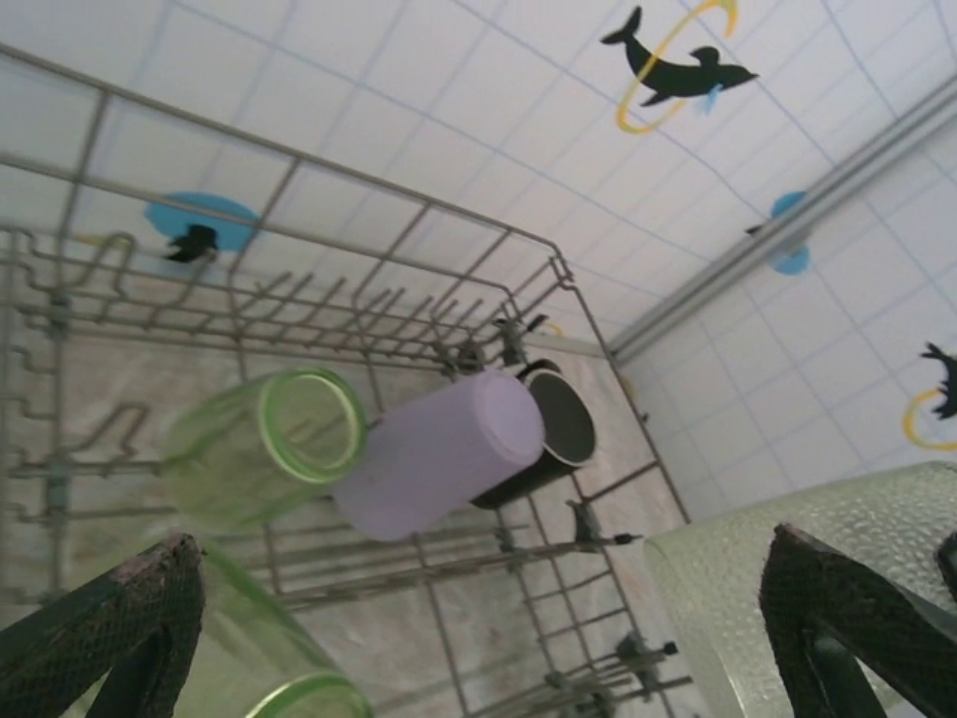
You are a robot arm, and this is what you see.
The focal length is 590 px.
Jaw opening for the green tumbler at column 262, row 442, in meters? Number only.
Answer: 0.071
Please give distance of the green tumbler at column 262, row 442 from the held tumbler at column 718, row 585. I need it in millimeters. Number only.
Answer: 206
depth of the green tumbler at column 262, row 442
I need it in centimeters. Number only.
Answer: 28.0
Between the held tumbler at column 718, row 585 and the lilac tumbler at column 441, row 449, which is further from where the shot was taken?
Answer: lilac tumbler
